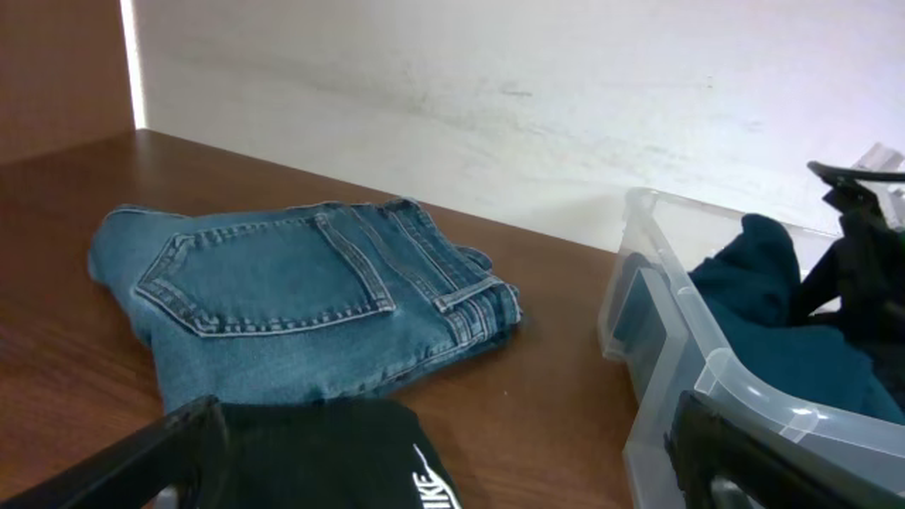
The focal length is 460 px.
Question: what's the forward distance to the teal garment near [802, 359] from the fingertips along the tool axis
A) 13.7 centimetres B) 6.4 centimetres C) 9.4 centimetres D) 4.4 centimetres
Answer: A) 13.7 centimetres

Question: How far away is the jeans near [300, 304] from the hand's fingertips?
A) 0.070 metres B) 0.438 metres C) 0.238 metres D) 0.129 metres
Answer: C) 0.238 metres

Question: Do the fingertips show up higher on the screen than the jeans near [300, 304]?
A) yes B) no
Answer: B) no

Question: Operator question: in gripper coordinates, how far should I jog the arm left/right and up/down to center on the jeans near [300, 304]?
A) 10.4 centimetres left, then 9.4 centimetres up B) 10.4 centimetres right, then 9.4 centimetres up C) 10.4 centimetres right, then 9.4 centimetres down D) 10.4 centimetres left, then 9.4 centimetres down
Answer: D) 10.4 centimetres left, then 9.4 centimetres down

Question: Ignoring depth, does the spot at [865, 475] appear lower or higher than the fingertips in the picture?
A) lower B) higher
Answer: A) lower

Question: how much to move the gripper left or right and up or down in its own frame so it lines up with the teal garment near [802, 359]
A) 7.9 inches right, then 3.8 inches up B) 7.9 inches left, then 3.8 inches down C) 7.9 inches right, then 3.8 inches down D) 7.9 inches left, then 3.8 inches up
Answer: C) 7.9 inches right, then 3.8 inches down

